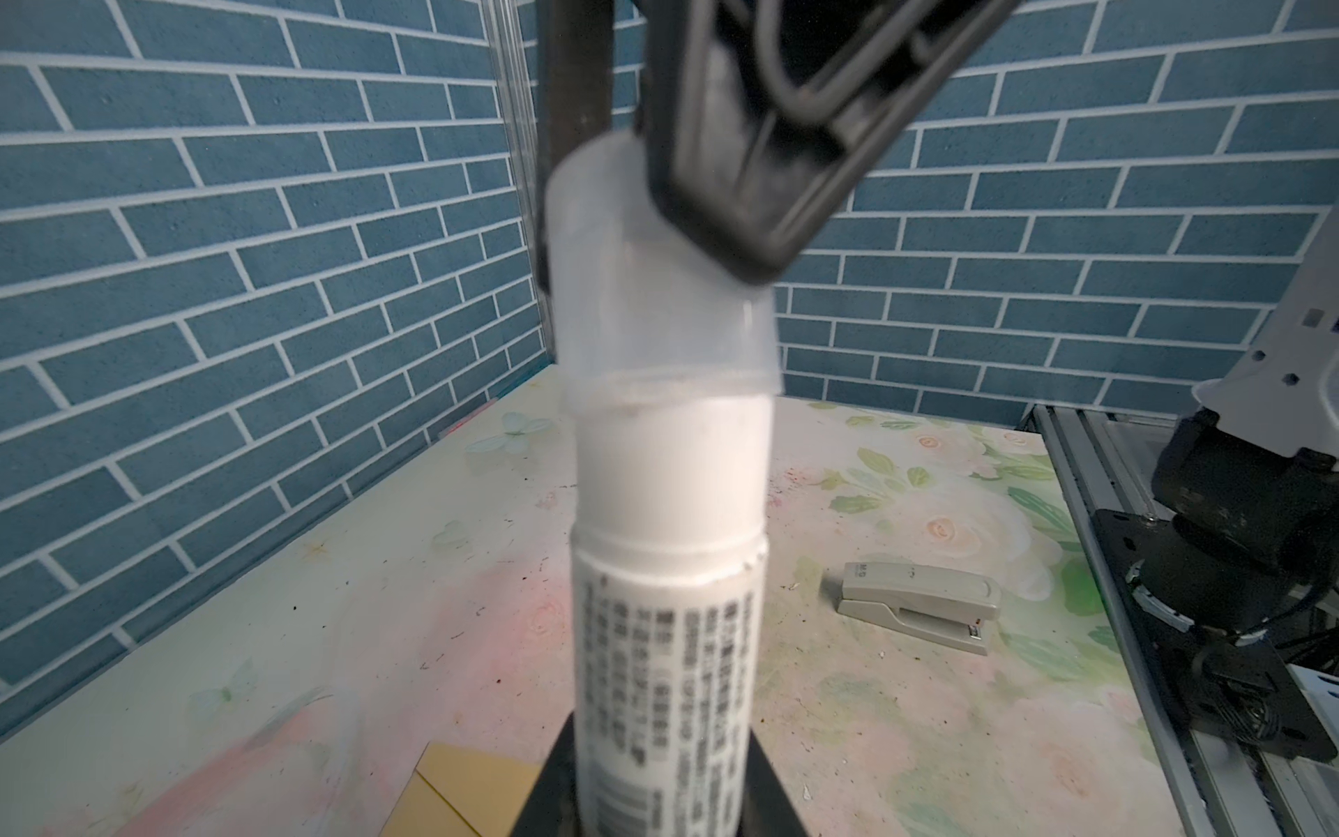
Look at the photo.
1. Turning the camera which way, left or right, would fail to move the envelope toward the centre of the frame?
Right.
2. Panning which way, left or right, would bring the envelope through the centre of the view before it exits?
Left.
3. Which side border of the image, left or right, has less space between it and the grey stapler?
Right.
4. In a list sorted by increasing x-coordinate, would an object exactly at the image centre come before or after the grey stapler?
Before.
